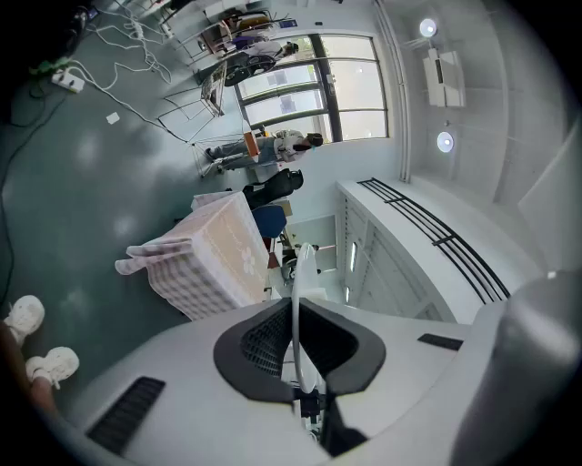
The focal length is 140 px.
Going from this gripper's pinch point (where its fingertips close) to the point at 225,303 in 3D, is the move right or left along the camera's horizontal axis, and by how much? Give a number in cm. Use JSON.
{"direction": "left", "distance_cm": 30.1}

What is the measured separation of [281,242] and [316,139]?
5.949ft

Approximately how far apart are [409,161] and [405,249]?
11.331ft

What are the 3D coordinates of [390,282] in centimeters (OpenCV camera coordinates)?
(198.4, 102.2, 233.4)

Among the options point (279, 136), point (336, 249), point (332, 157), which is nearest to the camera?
point (279, 136)

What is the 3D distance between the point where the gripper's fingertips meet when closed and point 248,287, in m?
0.672

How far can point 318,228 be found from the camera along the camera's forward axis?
495.0cm

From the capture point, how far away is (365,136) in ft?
10.956

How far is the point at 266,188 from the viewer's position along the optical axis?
5.401ft

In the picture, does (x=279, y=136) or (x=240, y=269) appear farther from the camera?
(x=279, y=136)

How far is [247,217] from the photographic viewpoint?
88.5 cm

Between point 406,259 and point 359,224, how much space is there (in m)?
2.100

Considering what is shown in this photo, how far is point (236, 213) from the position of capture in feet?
2.423

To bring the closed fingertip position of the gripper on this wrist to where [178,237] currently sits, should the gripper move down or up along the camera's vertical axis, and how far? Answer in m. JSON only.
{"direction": "up", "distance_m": 0.036}

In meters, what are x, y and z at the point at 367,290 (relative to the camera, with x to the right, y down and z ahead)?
(2.239, 1.744, 3.589)

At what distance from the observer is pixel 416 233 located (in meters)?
1.663

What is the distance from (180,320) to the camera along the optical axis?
29.02 inches

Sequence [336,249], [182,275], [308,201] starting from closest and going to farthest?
[182,275], [308,201], [336,249]

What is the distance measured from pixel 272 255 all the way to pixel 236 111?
3.499 meters

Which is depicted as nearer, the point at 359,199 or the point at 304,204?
the point at 359,199

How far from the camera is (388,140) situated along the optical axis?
124.54 inches

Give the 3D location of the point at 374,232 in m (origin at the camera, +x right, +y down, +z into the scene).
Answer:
(1.808, 0.010, 2.767)

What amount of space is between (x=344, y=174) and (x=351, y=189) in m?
0.880

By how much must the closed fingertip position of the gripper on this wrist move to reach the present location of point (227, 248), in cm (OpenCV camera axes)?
(-29.8, 2.3, 47.3)

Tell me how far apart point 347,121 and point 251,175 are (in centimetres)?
310.0

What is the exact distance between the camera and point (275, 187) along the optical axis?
5.337 ft

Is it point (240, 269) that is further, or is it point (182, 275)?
point (240, 269)
